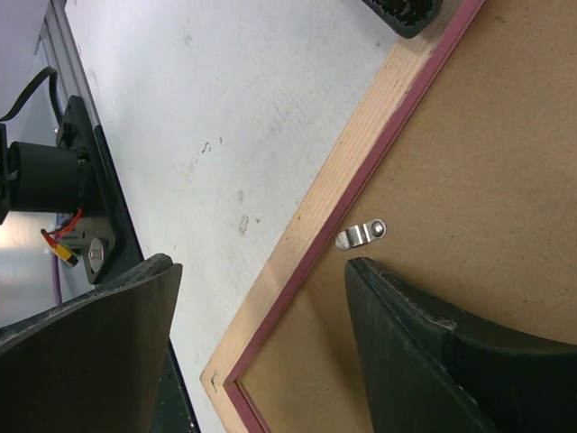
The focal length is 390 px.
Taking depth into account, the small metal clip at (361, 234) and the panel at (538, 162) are 63 mm apart.
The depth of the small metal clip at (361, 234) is 156 mm.
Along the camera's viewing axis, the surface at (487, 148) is 127 mm out.
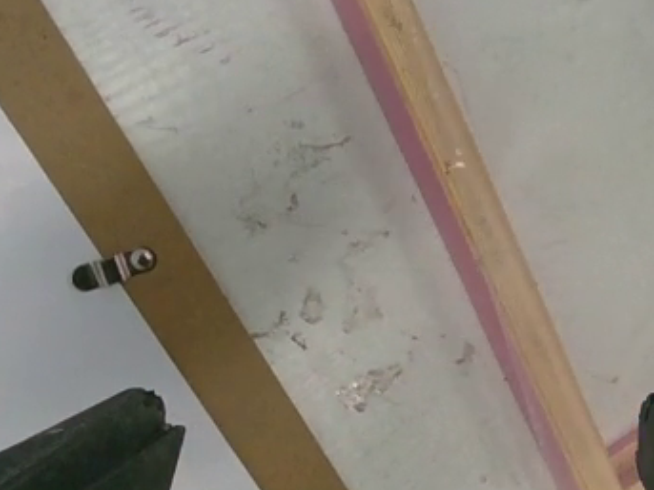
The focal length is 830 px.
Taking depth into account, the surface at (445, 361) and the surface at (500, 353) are 20 mm apart.
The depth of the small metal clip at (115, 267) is 239 mm.
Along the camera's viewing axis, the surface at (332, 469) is 261 mm out.
